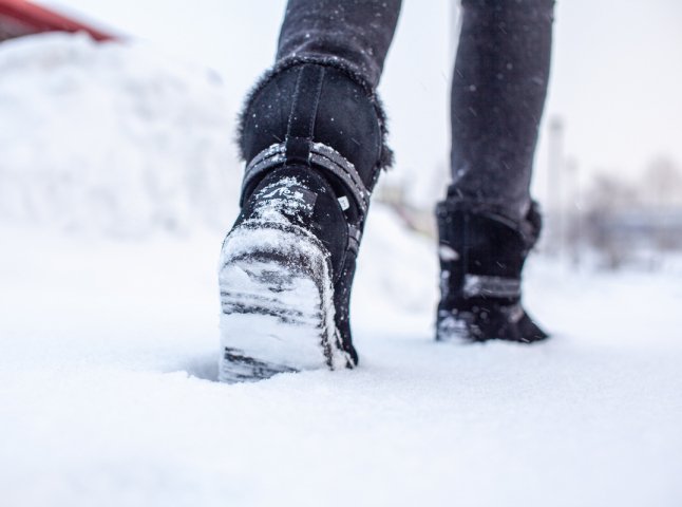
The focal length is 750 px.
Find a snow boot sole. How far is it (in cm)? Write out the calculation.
Position in the image: (276, 303)
Opposite edges: (269, 223), (280, 371)
Size in pixels = sqrt((280 - 269)^2 + (371 - 223)^2) = 148 px
Real size: about 12.3 cm
Distance = focal length * real size / size in pixels = 750 * 12.3 / 148 = 62.3 cm
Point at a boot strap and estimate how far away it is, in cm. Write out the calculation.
Position in the image: (315, 160)
Opposite edges: (249, 162), (359, 176)
Size in pixels = sqrt((359 - 249)^2 + (176 - 162)^2) = 111 px
Real size: about 10.0 cm
Distance = focal length * real size / size in pixels = 750 * 10.0 / 111 = 67.6 cm
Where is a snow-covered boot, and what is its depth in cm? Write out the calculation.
Position in the image: (298, 221)
Opposite edges: (269, 376), (326, 66)
Size in pixels = sqrt((326 - 269)^2 + (376 - 66)^2) = 315 px
Real size: about 27.5 cm
Distance = focal length * real size / size in pixels = 750 * 27.5 / 315 = 65.5 cm
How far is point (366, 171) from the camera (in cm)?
71.2
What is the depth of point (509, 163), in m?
0.915
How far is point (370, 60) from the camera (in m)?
0.738
